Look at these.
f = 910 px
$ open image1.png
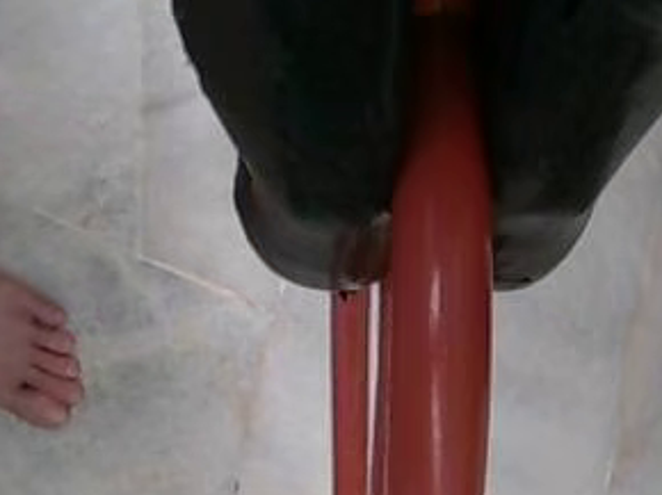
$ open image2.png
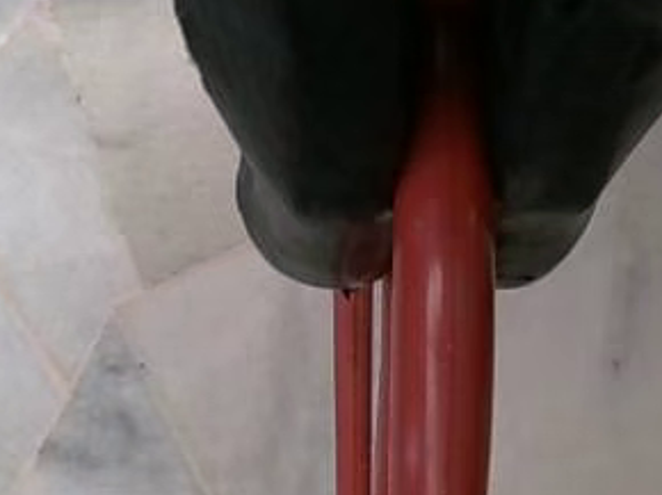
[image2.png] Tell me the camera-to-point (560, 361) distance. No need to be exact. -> Around 0.62 m.
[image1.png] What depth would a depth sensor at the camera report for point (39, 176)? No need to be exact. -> The depth is 0.66 m.
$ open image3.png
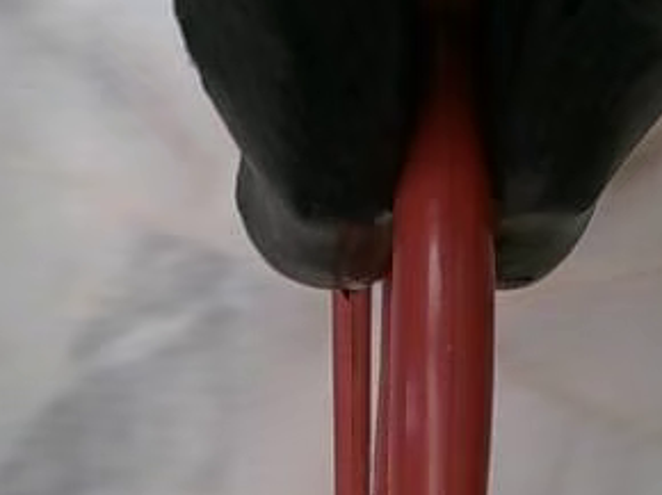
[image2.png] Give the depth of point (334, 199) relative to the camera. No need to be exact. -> 0.07 m from the camera.
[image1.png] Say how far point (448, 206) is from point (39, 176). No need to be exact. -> Just about 0.63 m.
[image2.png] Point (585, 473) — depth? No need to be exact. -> 0.61 m.
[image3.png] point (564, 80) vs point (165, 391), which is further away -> I'd go with point (165, 391).
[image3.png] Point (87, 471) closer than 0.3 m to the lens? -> No
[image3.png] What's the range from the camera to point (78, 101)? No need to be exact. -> It's 0.66 m away.
